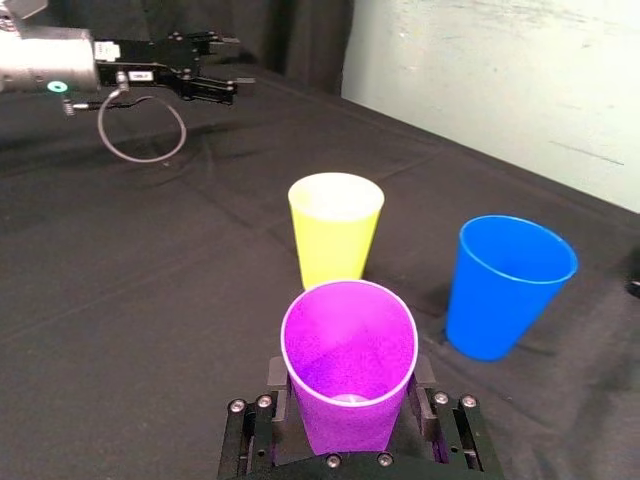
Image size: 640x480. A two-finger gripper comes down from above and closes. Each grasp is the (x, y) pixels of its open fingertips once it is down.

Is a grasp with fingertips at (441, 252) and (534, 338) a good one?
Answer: Yes

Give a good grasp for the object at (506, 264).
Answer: [[435, 258], [575, 312]]

